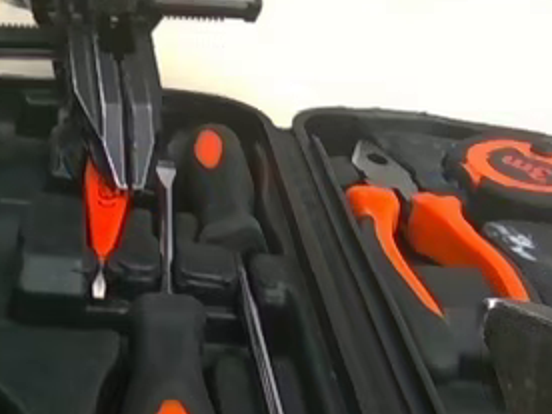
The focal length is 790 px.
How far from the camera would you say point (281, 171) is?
0.928ft

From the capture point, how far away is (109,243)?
236mm

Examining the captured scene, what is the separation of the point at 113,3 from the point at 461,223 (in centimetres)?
14.4

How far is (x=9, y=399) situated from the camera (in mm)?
170

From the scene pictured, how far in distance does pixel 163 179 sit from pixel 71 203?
0.126 ft

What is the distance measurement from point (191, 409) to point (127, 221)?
0.089m

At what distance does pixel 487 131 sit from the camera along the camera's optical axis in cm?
36.0

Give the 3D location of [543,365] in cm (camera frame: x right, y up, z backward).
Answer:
(2.9, -1.8, -9.1)

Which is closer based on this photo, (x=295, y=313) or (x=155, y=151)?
(x=295, y=313)

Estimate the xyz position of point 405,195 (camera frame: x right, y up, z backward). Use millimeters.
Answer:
(47, 4, -302)

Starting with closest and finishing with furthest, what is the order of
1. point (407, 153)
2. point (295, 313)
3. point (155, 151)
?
point (295, 313), point (155, 151), point (407, 153)

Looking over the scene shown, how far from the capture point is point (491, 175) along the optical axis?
314mm

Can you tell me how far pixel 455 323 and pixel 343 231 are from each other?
4.6 centimetres

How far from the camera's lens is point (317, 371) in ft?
0.657

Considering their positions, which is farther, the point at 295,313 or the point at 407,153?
the point at 407,153

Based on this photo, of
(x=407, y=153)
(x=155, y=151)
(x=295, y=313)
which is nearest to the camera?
(x=295, y=313)

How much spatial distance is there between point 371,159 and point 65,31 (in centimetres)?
13.5

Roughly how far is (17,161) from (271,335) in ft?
0.419

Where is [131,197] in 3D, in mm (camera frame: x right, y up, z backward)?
(-49, 3, -262)

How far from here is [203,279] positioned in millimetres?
226

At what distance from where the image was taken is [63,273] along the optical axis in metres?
0.217

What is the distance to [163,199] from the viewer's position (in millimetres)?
262
